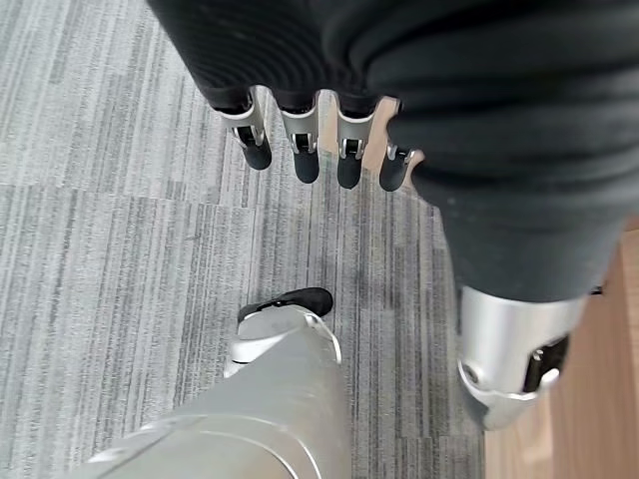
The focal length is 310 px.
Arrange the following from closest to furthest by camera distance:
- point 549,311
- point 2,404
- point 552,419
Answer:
1. point 549,311
2. point 2,404
3. point 552,419

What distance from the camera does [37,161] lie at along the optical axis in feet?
1.890

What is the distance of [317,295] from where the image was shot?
615 mm

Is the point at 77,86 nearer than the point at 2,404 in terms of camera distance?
No

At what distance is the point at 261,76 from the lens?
8.0 centimetres

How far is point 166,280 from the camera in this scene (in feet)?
1.904

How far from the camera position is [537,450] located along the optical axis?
0.594 meters

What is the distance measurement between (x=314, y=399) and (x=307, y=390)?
1.0 cm

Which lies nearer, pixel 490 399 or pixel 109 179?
pixel 490 399

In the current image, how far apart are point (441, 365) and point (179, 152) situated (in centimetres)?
69.2

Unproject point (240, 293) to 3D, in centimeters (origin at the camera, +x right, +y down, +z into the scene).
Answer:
(-16.5, 7.2, 60.2)

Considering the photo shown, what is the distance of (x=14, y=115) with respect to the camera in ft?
1.906

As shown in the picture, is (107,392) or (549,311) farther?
(107,392)

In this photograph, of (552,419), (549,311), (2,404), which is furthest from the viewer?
(552,419)

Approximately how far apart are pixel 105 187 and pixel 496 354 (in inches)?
27.64

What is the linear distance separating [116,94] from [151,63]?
9.6cm

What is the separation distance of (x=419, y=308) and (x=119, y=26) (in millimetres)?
858

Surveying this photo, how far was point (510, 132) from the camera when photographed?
0.166 ft

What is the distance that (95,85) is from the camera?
24.32 inches

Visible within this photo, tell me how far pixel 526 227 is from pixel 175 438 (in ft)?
0.423

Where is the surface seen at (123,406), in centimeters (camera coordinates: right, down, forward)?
(-34.2, 25.5, 53.3)

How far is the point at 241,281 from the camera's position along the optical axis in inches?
23.84

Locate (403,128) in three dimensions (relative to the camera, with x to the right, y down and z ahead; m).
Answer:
(0.016, -0.026, 0.064)
